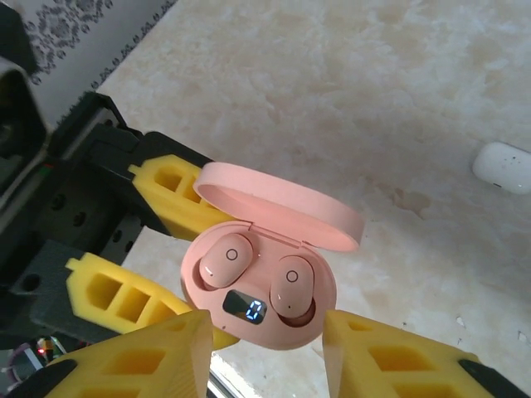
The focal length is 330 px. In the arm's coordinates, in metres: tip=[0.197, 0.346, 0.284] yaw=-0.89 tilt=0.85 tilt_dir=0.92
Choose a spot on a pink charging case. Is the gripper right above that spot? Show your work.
Pink charging case: at (259, 328)
Spot straight below the gripper: (282, 326)
Error right in the image ≈ -0.007 m
Error up in the image ≈ -0.001 m
Image right, in the arm's axes = (cos(yaw), sin(yaw)) = (cos(-0.89), sin(-0.89)) = (0.629, -0.777)
Image up, in the arm's axes = (-sin(yaw), cos(yaw)) = (0.777, 0.629)
Move = error right × image right + error up × image up = -0.007 × (0.629, -0.777) + (-0.001) × (0.777, 0.629) = (-0.005, 0.005) m
New position = tip + move = (0.197, 0.346) + (-0.005, 0.005) = (0.192, 0.351) m
Length of the move = √((-0.005)² + 0.005²) = 0.007 m
Lined up (within 0.02 m)? 0.007 < 0.02, so yes
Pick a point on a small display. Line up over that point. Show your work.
Small display: at (246, 308)
Spot straight below the gripper: (282, 326)
Error right in the image ≈ -0.012 m
Error up in the image ≈ 0.006 m
Image right, in the arm's axes = (cos(yaw), sin(yaw)) = (cos(-0.89), sin(-0.89)) = (0.629, -0.777)
Image up, in the arm's axes = (-sin(yaw), cos(yaw)) = (0.777, 0.629)
Move = error right × image right + error up × image up = -0.012 × (0.629, -0.777) + 0.006 × (0.777, 0.629) = (-0.003, 0.013) m
New position = tip + move = (0.197, 0.346) + (-0.003, 0.013) = (0.194, 0.359) m
Length of the move = √((-0.003)² + 0.013²) = 0.013 m
Lined up to begin with (within 0.02 m)? 0.013 < 0.02, so yes
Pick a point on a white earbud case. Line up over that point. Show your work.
White earbud case: at (502, 165)
Spot straight below the gripper: (282, 326)
Error right in the image ≈ 0.185 m
Error up in the image ≈ 0.155 m
Image right, in the arm's axes = (cos(yaw), sin(yaw)) = (cos(-0.89), sin(-0.89)) = (0.629, -0.777)
Image up, in the arm's axes = (-sin(yaw), cos(yaw)) = (0.777, 0.629)
Move = error right × image right + error up × image up = 0.185 × (0.629, -0.777) + 0.155 × (0.777, 0.629) = (0.237, -0.046) m
New position = tip + move = (0.197, 0.346) + (0.237, -0.046) = (0.434, 0.300) m
Length of the move = √(0.237² + (-0.046)²) = 0.241 m
Lined up to begin with (within 0.02 m)? 0.241 ≥ 0.02, so no
